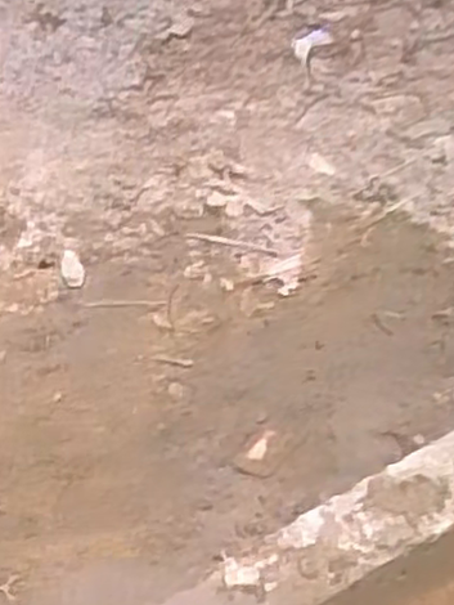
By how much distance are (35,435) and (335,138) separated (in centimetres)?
59.8

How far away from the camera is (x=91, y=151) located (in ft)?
4.132

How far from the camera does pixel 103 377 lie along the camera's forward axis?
0.974 meters

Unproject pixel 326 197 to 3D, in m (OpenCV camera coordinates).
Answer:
(0.119, -0.124, 1.182)

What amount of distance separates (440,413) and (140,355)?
31.3 centimetres

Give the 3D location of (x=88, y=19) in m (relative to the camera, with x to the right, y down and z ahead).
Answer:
(-0.209, -0.415, 1.462)

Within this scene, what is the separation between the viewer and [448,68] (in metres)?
1.401

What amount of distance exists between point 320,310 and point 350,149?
304 millimetres

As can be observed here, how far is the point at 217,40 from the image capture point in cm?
143.8

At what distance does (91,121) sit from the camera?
130.5 cm

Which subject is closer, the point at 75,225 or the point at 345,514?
the point at 345,514

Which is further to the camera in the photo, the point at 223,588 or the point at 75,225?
the point at 75,225

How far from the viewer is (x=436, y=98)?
134.6 cm

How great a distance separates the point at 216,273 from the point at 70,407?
249 millimetres

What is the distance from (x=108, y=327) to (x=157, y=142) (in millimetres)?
340

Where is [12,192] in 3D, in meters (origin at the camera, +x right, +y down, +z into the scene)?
(-0.267, -0.135, 1.181)

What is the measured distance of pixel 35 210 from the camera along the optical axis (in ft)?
3.827

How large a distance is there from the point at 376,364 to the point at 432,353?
63 mm

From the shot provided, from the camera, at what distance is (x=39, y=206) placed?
3.854 ft

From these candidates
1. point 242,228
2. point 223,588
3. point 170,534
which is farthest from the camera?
point 242,228

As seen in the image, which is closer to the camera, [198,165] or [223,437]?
[223,437]

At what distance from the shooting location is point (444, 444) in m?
0.756

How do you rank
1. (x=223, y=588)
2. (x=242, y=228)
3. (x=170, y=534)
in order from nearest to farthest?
(x=223, y=588) < (x=170, y=534) < (x=242, y=228)
